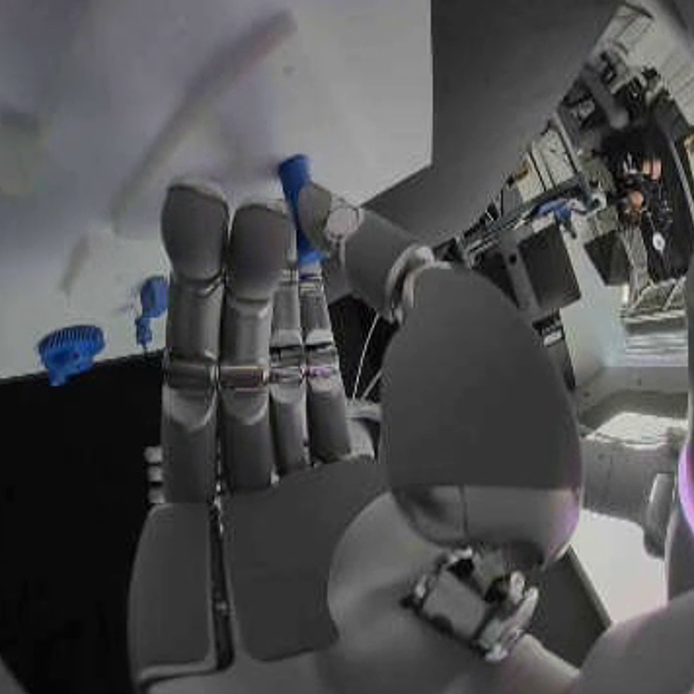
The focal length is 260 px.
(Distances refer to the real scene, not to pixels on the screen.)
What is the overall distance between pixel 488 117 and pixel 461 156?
4.9 centimetres

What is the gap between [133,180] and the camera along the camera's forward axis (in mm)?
77

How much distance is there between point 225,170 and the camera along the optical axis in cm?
10.1

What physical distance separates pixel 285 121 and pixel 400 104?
0.210 ft

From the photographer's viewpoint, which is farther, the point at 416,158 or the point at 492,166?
the point at 492,166

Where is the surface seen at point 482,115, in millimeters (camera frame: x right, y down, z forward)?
(104, -138, 151)

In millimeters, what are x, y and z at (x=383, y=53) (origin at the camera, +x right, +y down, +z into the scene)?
(15, -96, 79)

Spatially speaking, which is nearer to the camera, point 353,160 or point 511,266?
point 353,160

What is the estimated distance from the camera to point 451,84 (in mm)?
113

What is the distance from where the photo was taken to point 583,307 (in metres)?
2.119

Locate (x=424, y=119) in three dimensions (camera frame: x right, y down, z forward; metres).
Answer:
(0.047, -0.110, 0.131)

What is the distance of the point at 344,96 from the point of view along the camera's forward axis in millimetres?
94

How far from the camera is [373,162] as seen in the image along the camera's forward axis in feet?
0.511

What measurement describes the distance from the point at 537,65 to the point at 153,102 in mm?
219

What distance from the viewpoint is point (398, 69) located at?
0.089 m

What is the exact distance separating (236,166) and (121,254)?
0.269ft

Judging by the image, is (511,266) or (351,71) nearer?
(351,71)

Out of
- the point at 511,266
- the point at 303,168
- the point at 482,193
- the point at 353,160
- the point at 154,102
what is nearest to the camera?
the point at 154,102

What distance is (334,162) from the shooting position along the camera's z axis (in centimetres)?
13.7

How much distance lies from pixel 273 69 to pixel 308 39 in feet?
0.049

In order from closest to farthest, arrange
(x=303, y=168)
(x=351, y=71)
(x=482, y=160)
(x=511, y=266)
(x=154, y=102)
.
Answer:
(x=154, y=102)
(x=351, y=71)
(x=303, y=168)
(x=482, y=160)
(x=511, y=266)

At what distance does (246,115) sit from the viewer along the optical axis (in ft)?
0.266

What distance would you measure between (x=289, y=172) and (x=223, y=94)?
0.150 feet
